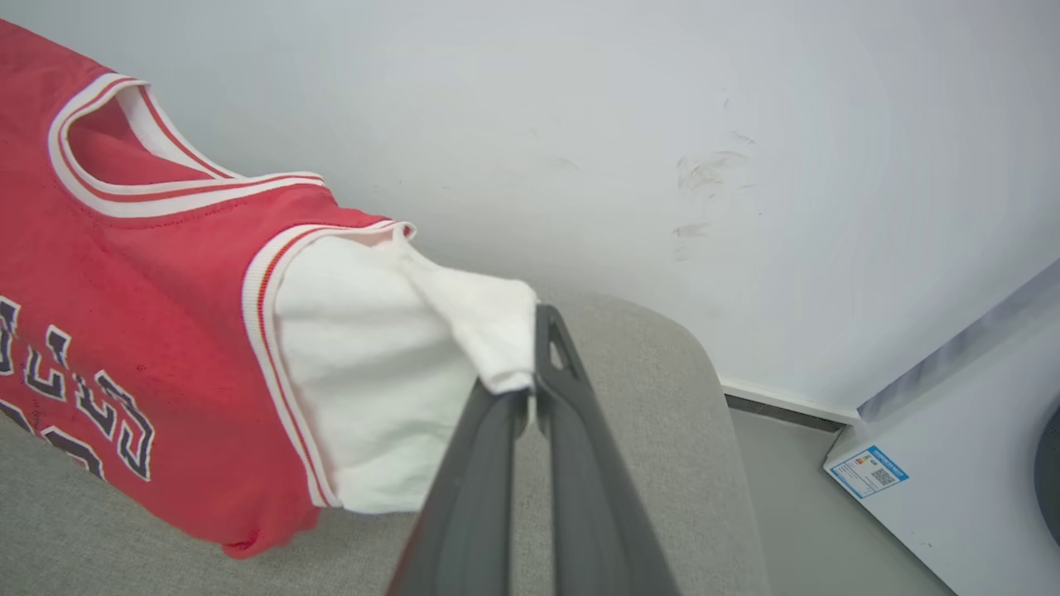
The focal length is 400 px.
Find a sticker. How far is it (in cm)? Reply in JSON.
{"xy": [866, 473], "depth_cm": 69.7}
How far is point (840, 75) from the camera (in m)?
0.440
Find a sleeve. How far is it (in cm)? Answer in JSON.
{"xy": [366, 338], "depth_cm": 12.9}
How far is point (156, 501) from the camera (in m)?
0.203
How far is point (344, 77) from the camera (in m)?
0.519
